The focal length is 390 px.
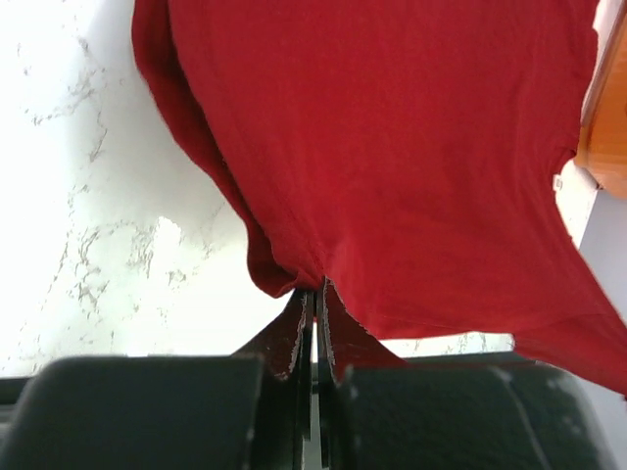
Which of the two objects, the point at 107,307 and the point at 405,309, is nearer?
the point at 107,307

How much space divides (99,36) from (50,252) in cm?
12.6

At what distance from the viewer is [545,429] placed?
0.030m

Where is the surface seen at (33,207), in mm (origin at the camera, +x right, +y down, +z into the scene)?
(-161, -17, 214)

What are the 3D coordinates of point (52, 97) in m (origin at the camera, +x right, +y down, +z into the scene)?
(-0.145, -0.076, 0.206)

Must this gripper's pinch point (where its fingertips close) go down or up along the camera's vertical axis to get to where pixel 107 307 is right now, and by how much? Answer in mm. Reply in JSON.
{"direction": "down", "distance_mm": 28}

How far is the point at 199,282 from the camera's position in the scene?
0.285 m

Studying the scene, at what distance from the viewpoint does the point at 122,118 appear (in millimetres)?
229

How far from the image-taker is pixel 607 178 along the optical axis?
649 millimetres

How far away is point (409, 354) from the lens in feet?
1.572

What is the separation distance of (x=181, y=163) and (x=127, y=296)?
9.7cm

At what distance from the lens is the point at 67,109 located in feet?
0.694

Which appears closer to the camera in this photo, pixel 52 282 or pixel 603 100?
pixel 52 282

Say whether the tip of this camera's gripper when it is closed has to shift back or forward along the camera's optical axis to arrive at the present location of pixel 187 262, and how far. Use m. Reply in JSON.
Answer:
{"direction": "forward", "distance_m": 0.126}

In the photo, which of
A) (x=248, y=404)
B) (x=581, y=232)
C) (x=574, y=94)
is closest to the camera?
(x=248, y=404)

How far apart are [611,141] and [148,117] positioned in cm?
64.9

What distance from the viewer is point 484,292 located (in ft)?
1.295

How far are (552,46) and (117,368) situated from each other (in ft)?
2.031

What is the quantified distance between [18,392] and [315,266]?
0.714 feet

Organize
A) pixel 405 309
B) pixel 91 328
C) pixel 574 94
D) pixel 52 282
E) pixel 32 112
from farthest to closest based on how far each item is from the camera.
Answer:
pixel 574 94 → pixel 405 309 → pixel 91 328 → pixel 52 282 → pixel 32 112

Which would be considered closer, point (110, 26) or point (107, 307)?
point (110, 26)

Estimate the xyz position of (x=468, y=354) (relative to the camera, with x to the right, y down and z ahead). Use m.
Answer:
(0.225, 0.178, 0.575)

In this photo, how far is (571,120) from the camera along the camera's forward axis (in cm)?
57.4

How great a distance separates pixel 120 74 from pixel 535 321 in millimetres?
472

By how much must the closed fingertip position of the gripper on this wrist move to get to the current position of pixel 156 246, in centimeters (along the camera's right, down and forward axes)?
(-10.9, -1.2, 11.0)

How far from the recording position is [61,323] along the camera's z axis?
9.31 inches

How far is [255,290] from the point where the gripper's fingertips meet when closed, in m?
0.176
